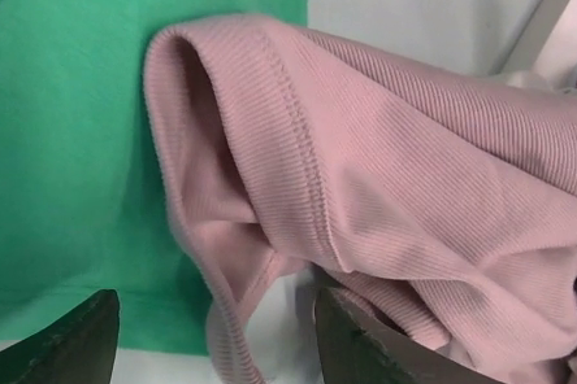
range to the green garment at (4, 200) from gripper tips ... 0.064 m.
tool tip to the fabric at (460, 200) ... 0.105 m.
